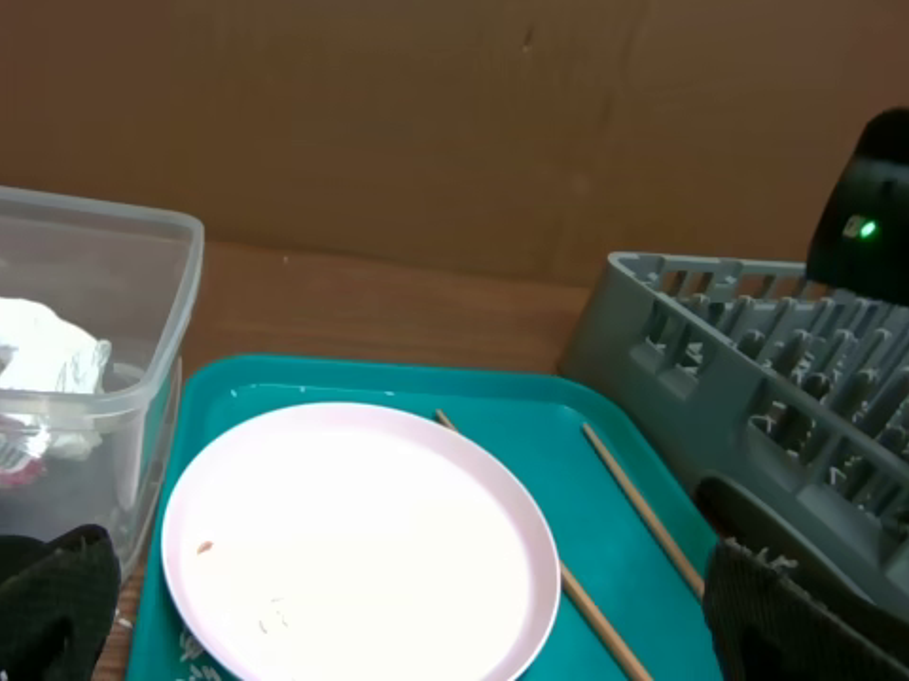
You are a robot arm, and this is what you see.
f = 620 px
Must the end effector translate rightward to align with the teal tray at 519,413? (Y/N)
Y.
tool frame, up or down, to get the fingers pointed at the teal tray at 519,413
Down.
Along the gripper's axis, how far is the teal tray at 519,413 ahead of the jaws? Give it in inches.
11.9 in.
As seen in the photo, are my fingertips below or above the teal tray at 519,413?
Below.
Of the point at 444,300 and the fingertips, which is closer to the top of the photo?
The point at 444,300.
